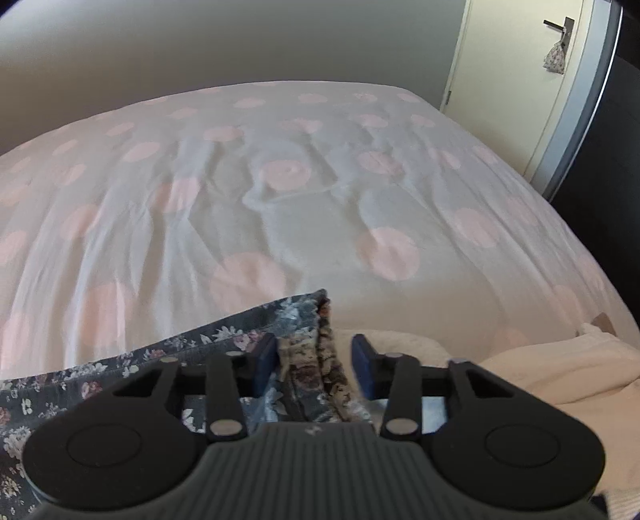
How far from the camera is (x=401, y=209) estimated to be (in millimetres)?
344

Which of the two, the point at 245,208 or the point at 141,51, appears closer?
the point at 245,208

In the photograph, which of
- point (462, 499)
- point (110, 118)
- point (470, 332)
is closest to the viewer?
point (462, 499)

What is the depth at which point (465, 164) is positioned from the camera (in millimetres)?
450

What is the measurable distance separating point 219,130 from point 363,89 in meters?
0.423

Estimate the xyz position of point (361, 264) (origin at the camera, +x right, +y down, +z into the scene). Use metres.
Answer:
(0.045, -0.001, 0.283)

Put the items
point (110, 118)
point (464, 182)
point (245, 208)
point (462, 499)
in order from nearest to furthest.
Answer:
point (462, 499), point (245, 208), point (464, 182), point (110, 118)

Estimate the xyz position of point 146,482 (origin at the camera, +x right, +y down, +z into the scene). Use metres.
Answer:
(-0.029, 0.038, 0.035)

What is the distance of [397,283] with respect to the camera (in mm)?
271

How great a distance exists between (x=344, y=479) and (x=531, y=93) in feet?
4.842

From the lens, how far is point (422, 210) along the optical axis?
34.8 centimetres

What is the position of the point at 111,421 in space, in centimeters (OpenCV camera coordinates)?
(-4.5, 3.5, 4.8)

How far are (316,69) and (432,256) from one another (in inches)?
42.11

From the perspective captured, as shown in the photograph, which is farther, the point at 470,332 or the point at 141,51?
the point at 141,51

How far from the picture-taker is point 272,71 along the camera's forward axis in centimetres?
96.2

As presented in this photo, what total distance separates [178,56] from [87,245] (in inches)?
36.52

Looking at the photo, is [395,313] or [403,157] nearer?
[395,313]

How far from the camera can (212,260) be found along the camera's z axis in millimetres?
272

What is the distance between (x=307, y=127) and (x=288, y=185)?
0.183m

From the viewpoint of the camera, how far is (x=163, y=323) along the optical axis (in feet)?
0.738

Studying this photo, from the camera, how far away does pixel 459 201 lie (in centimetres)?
37.2

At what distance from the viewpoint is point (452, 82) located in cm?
124.1

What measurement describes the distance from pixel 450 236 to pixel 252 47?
1.021m
